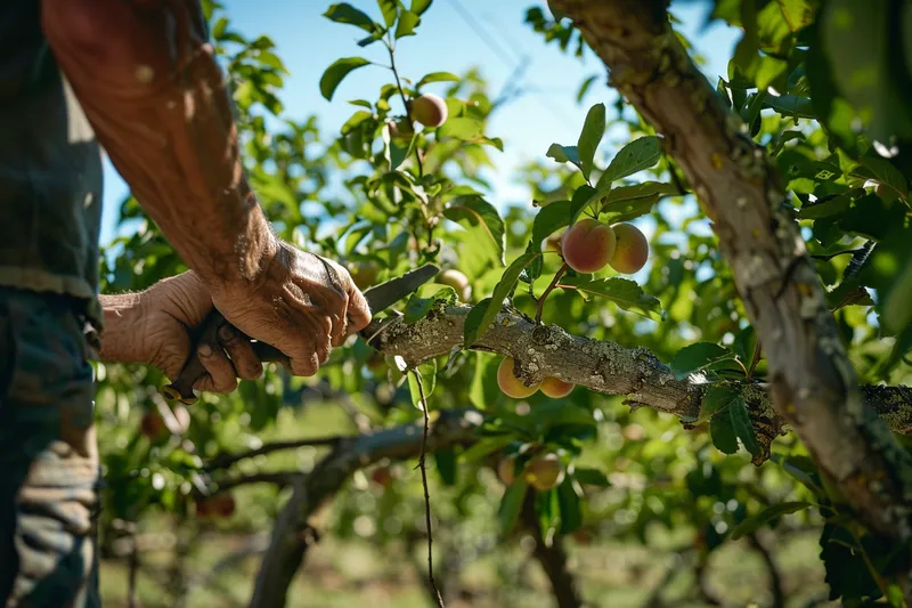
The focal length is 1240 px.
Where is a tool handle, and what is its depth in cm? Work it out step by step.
Pixel: (196, 364)
Opposite edges: (162, 389), (265, 342)
Size in pixels = √((265 − 162)² + (389 − 342)²) = 113 px
Actual size ≈ 8.5 cm
Distance from the camera = focal length × actual size ÷ size in pixels = 1240 × 8.5 ÷ 113 = 93.3 cm
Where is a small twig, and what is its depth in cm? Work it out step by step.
Pixel: (425, 491)
Opposite edges: (414, 370), (441, 607)
Size in pixels = √((441 − 414)² + (607 − 370)²) = 239 px
Actual size ≈ 18.2 cm
Distance from the camera = focal length × actual size ÷ size in pixels = 1240 × 18.2 ÷ 239 = 94.4 cm
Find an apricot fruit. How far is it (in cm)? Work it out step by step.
Pixel: (588, 245)
Opposite edges: (570, 267), (607, 224)
Size in pixels = √((607 − 570)² + (267 − 224)²) = 57 px
Actual size ≈ 4.0 cm
Distance from the camera = focal length × actual size ÷ size in pixels = 1240 × 4.0 ÷ 57 = 87.0 cm
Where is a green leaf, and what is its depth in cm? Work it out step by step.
Pixel: (618, 293)
Opposite edges: (561, 278), (661, 308)
Size in pixels = √((661 − 561)² + (308 − 278)²) = 104 px
Actual size ≈ 7.7 cm
Distance from the camera = focal length × actual size ÷ size in pixels = 1240 × 7.7 ÷ 104 = 91.8 cm
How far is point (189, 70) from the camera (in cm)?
72.6
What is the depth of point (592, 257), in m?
0.882
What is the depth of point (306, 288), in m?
0.892
